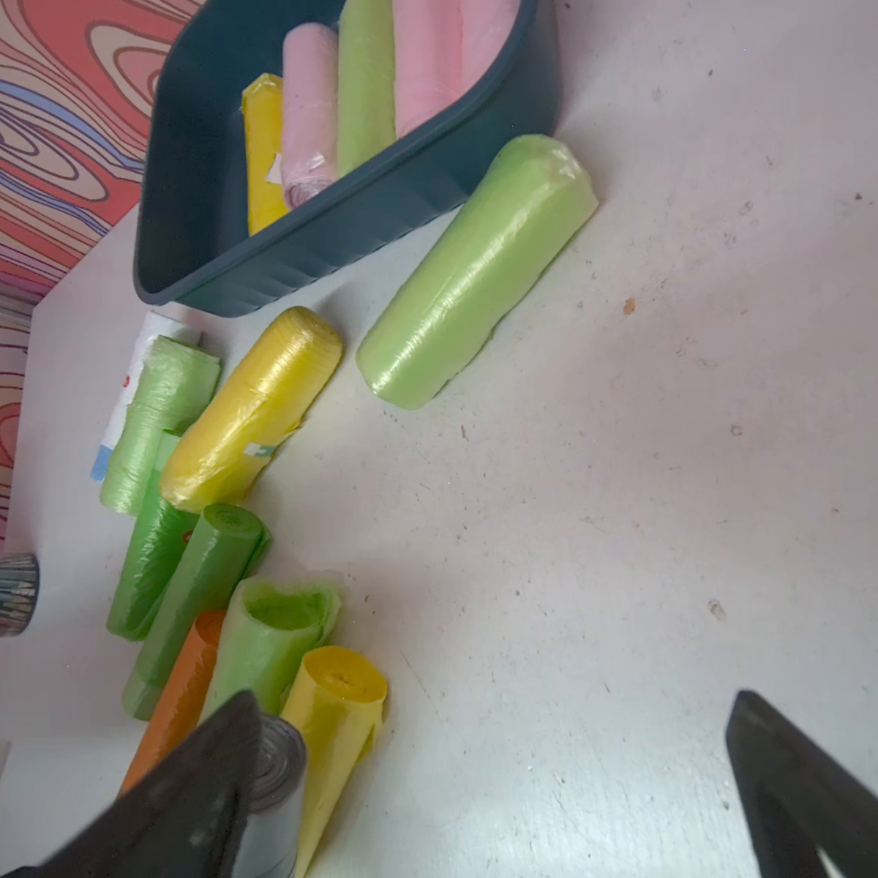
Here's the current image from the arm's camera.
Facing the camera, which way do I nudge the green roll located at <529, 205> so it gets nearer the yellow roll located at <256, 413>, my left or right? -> Right.
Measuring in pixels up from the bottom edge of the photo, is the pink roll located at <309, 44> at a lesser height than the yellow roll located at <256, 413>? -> No.
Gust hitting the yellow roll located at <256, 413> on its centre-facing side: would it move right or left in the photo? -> Left.
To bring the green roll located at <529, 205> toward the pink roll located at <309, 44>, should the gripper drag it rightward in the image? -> No.
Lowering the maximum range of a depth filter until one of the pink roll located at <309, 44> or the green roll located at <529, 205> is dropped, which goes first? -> The pink roll.
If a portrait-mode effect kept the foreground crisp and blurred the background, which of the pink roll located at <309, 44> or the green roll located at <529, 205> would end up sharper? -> The green roll.
